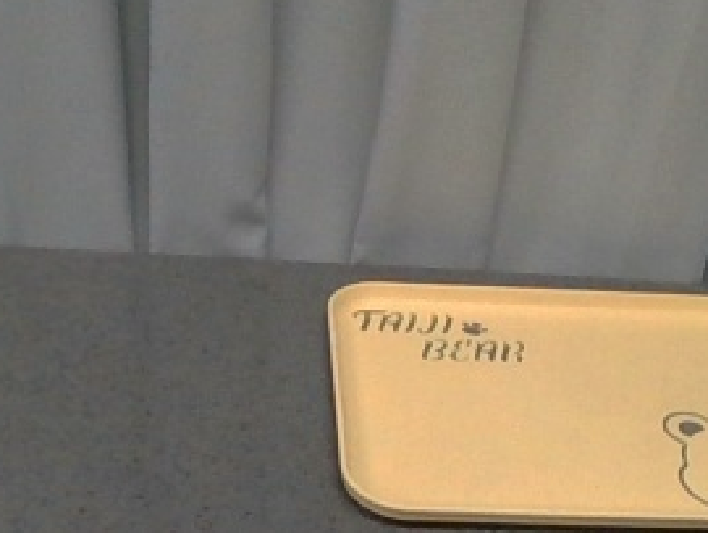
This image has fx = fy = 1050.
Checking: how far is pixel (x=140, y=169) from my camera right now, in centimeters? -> 73.5 cm, roughly.
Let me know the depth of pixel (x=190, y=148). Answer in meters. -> 0.708 m from the camera.
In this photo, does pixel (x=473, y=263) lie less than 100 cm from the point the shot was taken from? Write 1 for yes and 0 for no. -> 1
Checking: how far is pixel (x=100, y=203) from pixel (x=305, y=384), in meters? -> The distance is about 0.218 m.
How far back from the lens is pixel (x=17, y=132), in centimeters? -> Its depth is about 70.3 cm.
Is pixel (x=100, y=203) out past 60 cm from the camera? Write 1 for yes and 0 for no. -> 1
